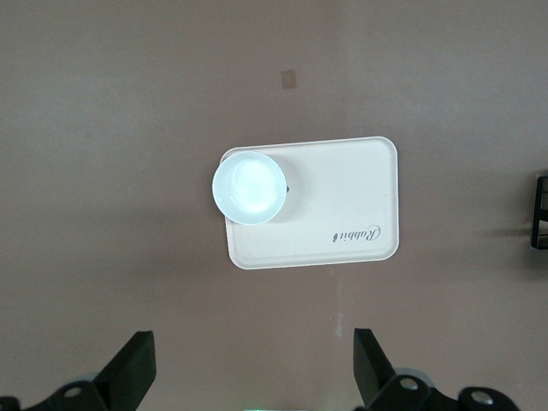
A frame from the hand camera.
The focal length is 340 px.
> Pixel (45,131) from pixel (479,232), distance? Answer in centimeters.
78.9 cm
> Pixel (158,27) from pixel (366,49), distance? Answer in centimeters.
34.5 cm
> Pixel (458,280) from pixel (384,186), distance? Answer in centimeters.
22.7 cm
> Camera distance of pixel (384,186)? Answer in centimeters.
58.6 cm
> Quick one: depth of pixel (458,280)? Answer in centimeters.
61.2 cm
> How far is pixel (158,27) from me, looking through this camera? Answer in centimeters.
55.4 cm
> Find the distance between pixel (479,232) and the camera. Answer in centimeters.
59.7 cm
